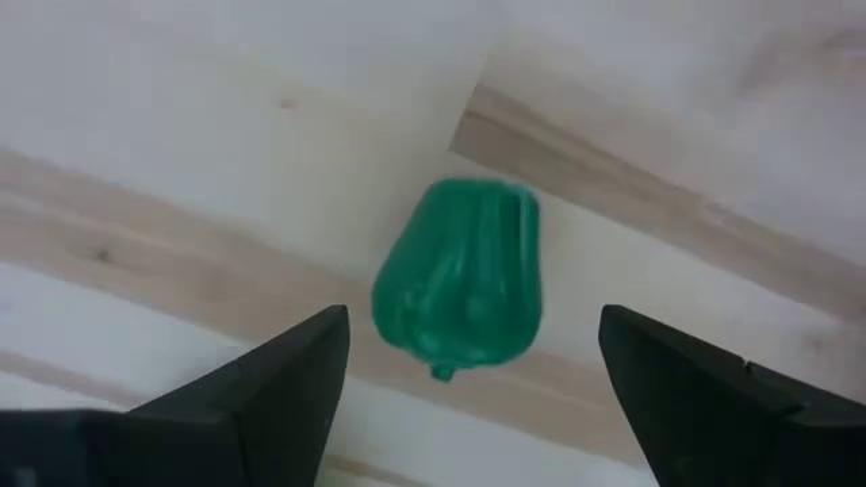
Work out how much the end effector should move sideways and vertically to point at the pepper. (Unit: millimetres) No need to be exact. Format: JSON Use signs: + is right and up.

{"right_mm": -4, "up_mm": 10}

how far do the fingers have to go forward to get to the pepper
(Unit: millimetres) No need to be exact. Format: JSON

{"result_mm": 5}

